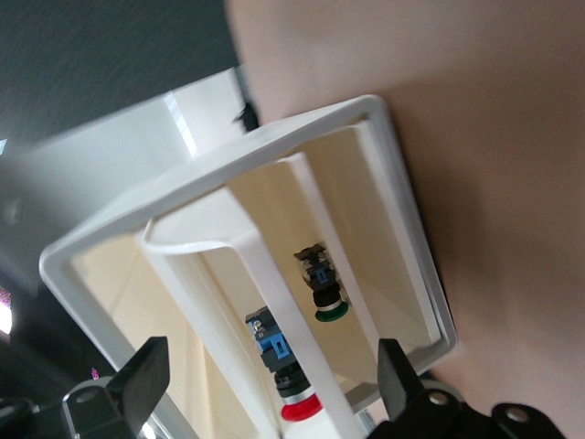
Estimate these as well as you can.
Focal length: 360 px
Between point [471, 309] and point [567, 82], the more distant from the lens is point [471, 309].
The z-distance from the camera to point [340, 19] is 312 mm.
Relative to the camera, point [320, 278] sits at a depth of 372 mm.
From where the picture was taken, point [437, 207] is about 304 mm away.
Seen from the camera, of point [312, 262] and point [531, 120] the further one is point [312, 262].
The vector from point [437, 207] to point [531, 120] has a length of 124 mm.
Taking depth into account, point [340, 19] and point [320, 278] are 246 mm apart.
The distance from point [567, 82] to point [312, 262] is 259 mm.
